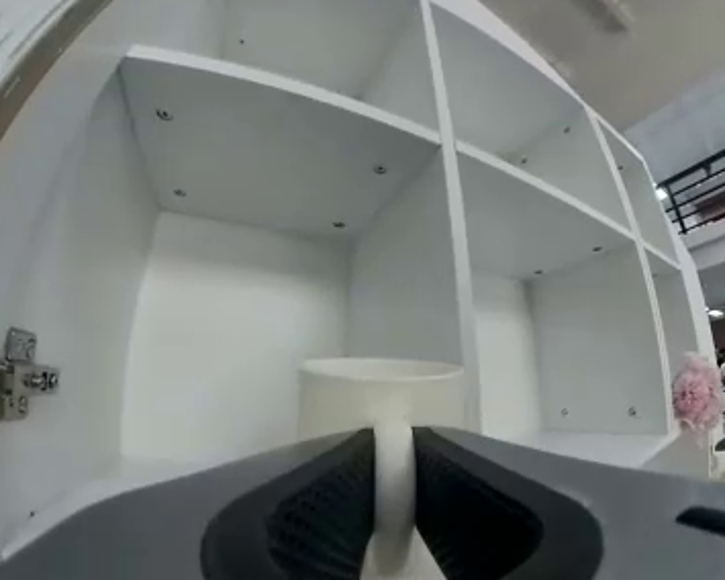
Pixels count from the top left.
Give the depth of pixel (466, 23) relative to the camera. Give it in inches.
14.7 inches

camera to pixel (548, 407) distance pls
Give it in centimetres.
50.9 centimetres

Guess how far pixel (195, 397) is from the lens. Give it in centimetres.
33.1 centimetres

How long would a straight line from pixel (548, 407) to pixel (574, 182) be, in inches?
17.5 inches

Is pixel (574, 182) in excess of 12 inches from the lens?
yes

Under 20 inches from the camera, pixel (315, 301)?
yes

